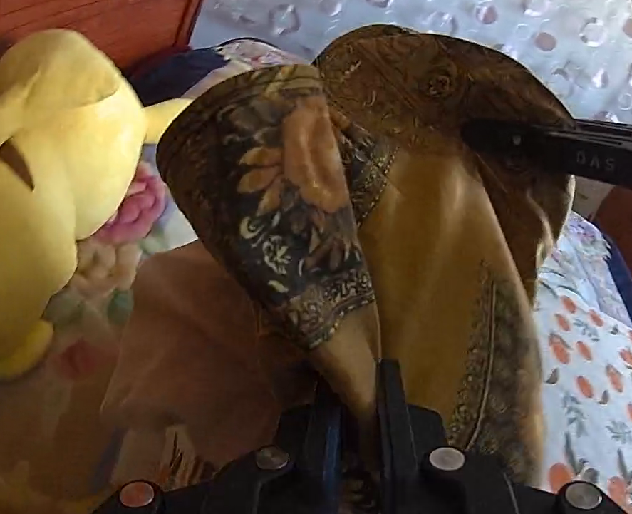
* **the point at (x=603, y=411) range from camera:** 248 mm
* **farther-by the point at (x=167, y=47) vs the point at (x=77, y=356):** 572 mm
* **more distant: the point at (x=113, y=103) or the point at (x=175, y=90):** The point at (x=175, y=90)
